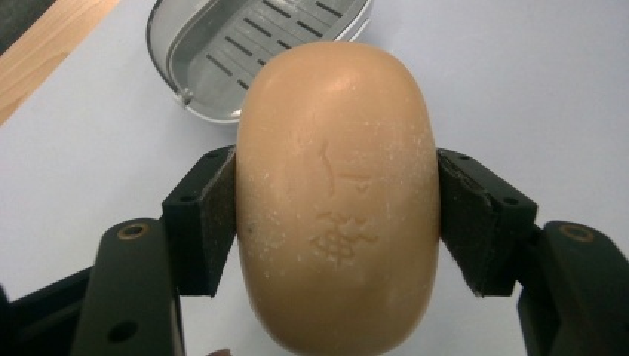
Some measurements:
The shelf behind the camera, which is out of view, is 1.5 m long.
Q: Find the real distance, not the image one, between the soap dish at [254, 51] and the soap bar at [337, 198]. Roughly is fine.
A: 15cm
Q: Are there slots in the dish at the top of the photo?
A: Yes, several slots.
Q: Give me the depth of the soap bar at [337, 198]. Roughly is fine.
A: 8cm
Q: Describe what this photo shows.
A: A black two-fingered gripper holds a rounded tan bar of soap with characters pressed into its face. Behind it, a clear soap dish with a slotted grey insert sits on a pale surface. A bit of light wood shows in the top left corner.
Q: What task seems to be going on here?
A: Moving a soap bar to or from a soap dish.
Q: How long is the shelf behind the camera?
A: 1.5 m
